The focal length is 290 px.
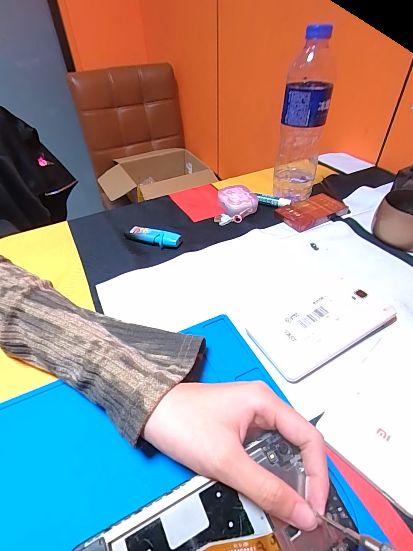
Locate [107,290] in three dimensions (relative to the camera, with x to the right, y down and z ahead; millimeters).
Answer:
(-123, 19, 365)

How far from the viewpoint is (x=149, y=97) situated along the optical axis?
3.824ft

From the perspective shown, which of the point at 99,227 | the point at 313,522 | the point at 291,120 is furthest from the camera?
the point at 99,227

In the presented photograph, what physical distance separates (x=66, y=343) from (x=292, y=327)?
20.1 centimetres

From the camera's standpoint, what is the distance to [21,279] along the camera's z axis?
0.274 m

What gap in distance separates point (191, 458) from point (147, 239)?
0.975ft

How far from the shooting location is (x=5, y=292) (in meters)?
0.265

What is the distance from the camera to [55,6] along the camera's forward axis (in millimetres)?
1267

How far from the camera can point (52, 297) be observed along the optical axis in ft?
0.860

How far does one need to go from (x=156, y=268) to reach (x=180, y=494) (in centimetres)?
25.5

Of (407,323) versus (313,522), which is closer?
(313,522)

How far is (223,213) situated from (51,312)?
305 mm

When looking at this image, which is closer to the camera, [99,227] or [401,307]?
[401,307]

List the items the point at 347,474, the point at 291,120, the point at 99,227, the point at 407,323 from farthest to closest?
the point at 99,227, the point at 291,120, the point at 407,323, the point at 347,474

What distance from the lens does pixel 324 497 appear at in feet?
0.537

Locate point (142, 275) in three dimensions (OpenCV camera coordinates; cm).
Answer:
(-8.3, 0.0, 37.8)

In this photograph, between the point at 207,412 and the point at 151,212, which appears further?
the point at 151,212

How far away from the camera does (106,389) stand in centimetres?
20.6

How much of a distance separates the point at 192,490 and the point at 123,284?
9.81 inches

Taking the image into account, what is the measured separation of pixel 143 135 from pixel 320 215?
1.024 m

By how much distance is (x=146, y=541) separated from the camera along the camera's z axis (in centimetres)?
16.3

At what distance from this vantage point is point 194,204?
19.99 inches

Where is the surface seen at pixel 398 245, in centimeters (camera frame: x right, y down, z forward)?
(26.0, -4.1, 39.7)
